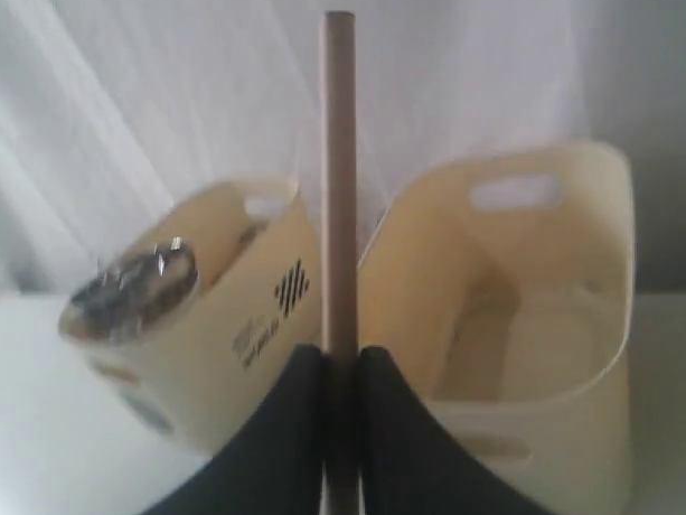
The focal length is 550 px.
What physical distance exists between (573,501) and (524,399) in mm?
96

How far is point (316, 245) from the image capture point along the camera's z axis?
1.781 ft

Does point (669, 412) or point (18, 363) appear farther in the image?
point (18, 363)

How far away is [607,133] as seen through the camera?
1.567 ft

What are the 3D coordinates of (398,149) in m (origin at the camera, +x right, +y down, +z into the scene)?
(0.058, -0.112, 0.568)

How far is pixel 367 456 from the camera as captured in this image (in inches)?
2.88

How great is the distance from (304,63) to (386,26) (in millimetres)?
95

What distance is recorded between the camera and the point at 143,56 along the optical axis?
596 mm

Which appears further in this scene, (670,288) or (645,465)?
(670,288)

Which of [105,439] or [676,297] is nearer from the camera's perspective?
[676,297]

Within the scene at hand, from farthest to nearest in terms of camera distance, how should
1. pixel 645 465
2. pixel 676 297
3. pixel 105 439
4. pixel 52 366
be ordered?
pixel 52 366
pixel 105 439
pixel 676 297
pixel 645 465

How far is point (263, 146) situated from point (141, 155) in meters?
0.180

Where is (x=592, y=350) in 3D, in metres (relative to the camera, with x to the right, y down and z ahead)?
(0.192, 0.072, 0.434)

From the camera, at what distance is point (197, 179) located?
69.4 centimetres

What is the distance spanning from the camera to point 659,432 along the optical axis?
1.294 feet

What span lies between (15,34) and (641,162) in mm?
682

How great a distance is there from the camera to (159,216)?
775 mm

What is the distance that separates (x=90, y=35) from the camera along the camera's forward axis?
60.0cm

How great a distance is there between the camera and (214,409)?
47.6 cm

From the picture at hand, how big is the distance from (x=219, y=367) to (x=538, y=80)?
1.187ft

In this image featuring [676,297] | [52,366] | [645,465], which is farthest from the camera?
[52,366]

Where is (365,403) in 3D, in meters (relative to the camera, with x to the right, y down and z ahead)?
(0.004, 0.023, 0.088)

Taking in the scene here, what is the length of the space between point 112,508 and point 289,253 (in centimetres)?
28.2
